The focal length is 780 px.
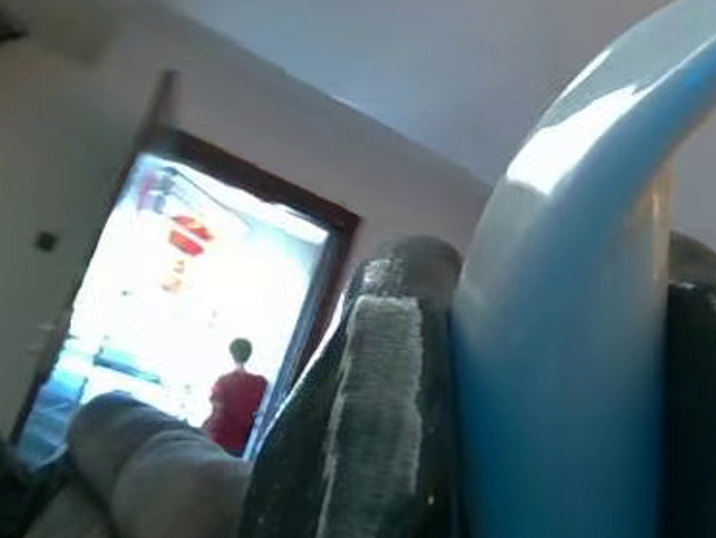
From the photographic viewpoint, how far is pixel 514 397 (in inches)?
2.67

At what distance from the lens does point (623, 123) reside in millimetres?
64

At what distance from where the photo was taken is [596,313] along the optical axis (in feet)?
0.216

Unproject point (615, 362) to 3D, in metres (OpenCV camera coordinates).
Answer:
(0.022, 0.008, 0.066)

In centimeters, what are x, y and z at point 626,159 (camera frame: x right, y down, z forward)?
(2.3, -0.9, 6.4)

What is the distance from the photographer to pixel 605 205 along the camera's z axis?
64 mm

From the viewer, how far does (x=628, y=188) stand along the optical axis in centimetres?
6.4

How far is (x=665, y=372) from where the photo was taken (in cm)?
6.9

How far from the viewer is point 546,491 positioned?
2.70 inches

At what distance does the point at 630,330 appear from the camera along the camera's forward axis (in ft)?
0.220

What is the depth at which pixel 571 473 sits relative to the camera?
0.222ft
